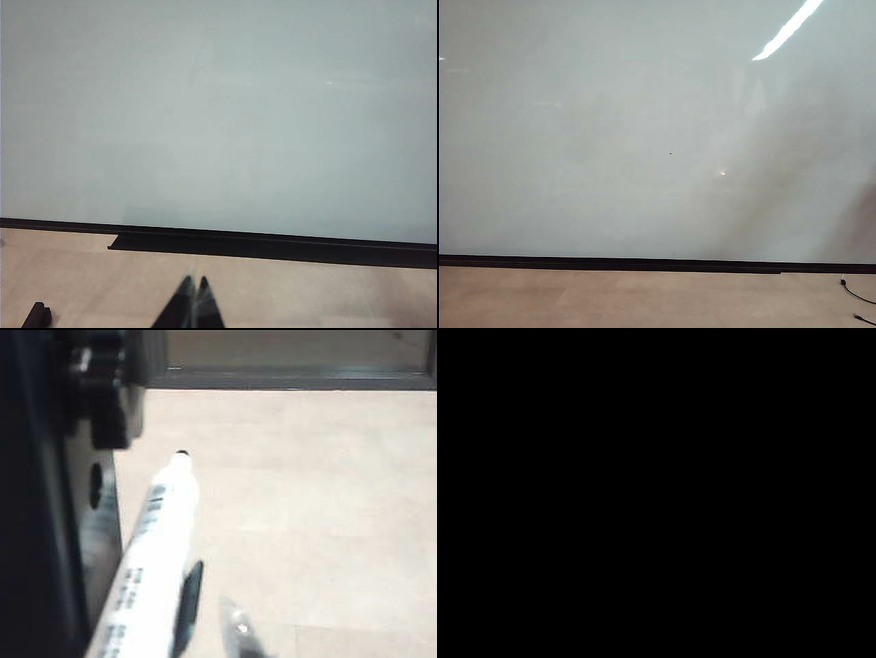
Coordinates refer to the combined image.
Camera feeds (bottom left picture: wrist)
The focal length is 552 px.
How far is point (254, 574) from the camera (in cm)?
135.4
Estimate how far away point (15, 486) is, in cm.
9.0
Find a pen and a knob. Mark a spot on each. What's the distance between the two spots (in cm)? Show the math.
Pen: pixel (141, 597), depth ≈ 11.6 cm
Knob: pixel (100, 375), depth ≈ 9.0 cm
Offset in the image plane ≈ 4.5 cm
Depth offset = 11.6 - 9.0 = 2.6 cm
Distance = √(offset in the image plane² + depth offset²) = √(4.5² + 2.6²) = 5.2 cm
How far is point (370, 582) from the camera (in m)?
1.31
